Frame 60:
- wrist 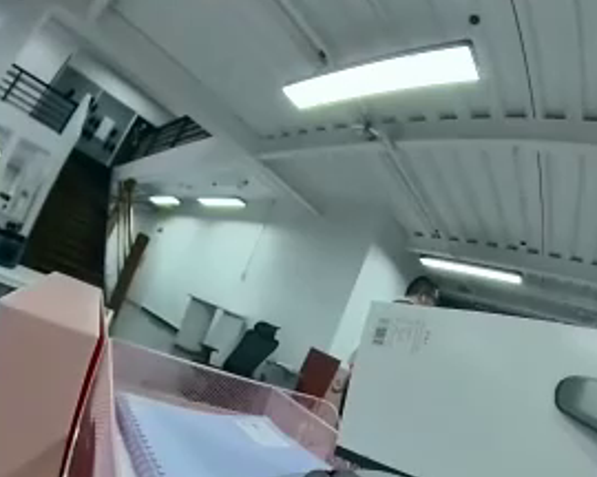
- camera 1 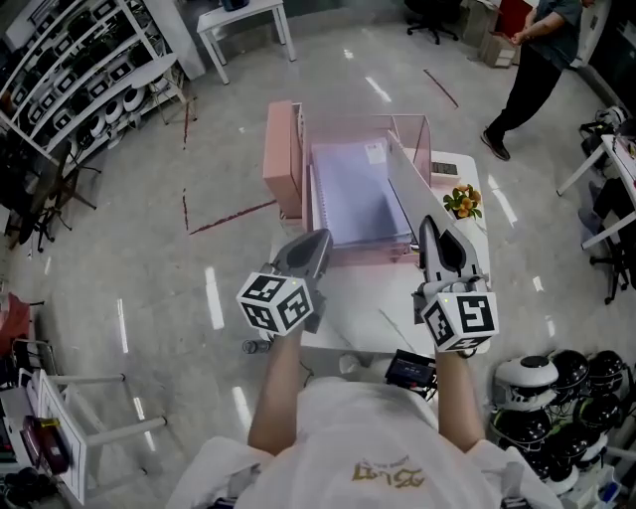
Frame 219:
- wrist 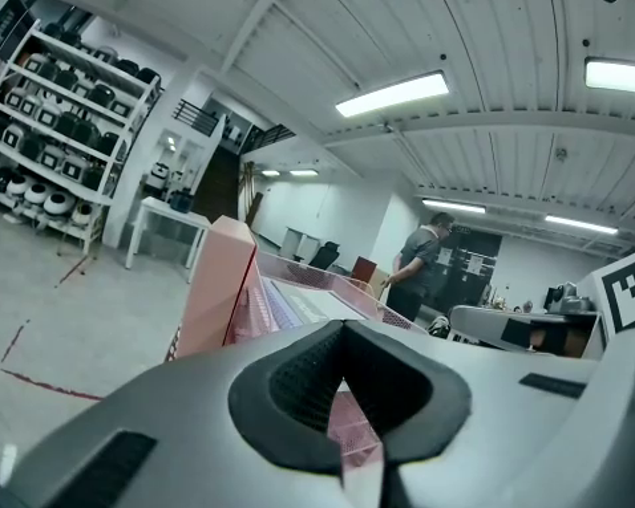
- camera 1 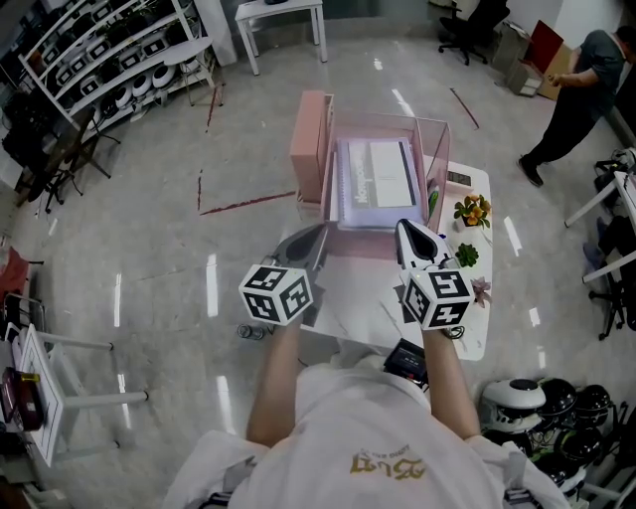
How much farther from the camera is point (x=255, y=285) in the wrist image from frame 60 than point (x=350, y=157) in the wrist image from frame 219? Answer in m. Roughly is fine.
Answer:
0.7 metres.
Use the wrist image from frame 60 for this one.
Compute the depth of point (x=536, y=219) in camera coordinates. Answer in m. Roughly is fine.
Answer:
2.7 metres.
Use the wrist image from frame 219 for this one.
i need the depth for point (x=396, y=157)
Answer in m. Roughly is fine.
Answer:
3.0 metres.
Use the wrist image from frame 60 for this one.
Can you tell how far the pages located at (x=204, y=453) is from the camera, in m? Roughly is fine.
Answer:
0.2 metres.
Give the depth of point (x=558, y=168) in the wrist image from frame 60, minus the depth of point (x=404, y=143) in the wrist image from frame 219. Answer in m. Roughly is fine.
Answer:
-0.3 metres.
